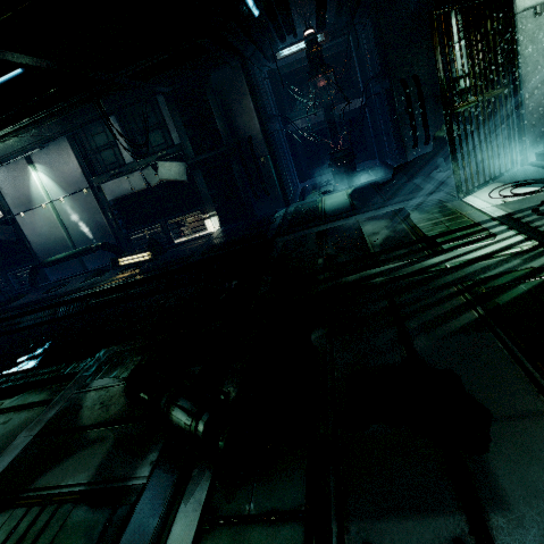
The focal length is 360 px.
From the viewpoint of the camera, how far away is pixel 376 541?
1896mm

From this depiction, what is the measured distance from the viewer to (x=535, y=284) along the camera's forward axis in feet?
11.7

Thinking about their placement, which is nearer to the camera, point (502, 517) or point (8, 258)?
point (502, 517)

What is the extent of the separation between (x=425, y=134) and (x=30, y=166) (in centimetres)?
1249

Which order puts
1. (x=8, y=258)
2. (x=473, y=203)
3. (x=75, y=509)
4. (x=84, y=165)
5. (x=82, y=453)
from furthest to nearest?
(x=8, y=258), (x=84, y=165), (x=473, y=203), (x=82, y=453), (x=75, y=509)

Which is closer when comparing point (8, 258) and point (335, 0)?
point (335, 0)

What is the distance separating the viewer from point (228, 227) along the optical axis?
11.4m

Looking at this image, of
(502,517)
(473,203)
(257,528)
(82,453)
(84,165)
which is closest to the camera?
(502,517)

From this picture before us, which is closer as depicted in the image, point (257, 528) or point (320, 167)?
point (257, 528)

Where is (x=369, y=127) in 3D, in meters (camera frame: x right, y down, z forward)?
(3.58, -5.37, 13.65)

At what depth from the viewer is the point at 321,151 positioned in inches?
559

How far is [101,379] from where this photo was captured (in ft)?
14.8

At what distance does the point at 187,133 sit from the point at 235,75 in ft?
6.97

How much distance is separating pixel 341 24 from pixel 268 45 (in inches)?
106

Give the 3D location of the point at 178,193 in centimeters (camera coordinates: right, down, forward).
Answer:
(-307, -258, 1173)

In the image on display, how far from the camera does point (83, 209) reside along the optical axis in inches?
486

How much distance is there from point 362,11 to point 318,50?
1.63 m

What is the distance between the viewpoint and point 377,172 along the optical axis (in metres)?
12.4

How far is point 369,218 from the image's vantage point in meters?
7.29

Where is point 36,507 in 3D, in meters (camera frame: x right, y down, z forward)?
(-1.90, 1.88, 2.84)

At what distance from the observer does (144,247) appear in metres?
12.6

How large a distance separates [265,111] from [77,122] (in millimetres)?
5569

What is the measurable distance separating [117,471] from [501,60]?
8438mm
